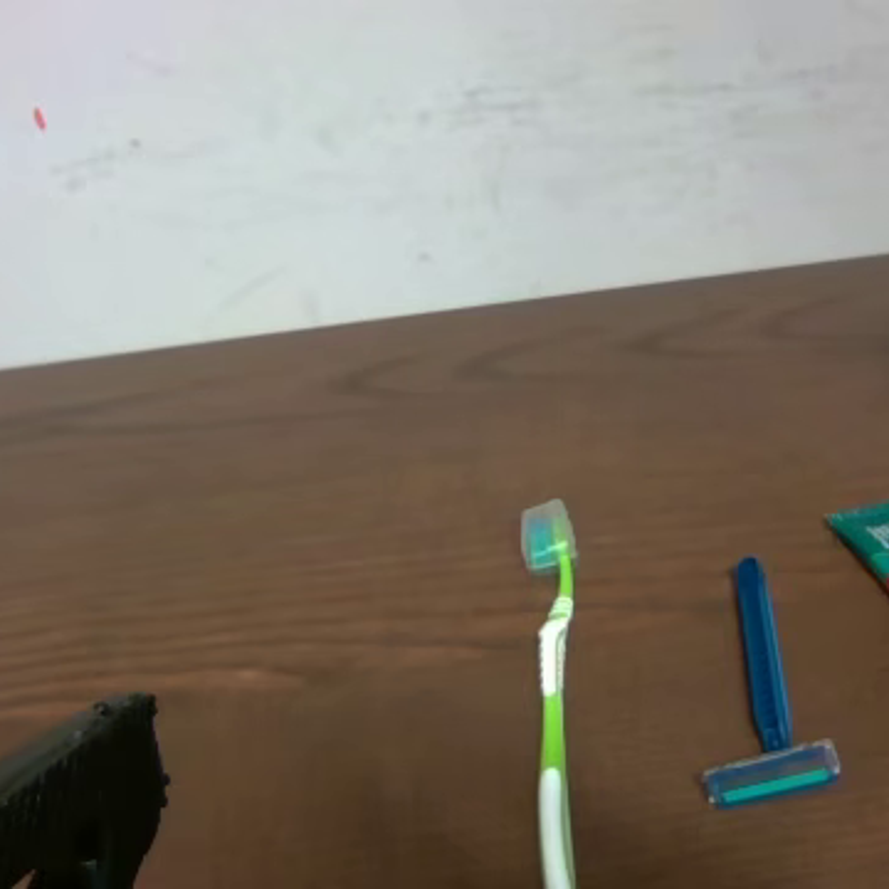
Query: Where would you grab the toothpaste tube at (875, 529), its left or right side, to pull it out toward the nearest side edge of the image?
[1] right
[2] left
Result: [1] right
Query: After turning this image 90 degrees to the right, is the toothpaste tube in the bottom or top half?
[1] bottom
[2] top
Result: [1] bottom
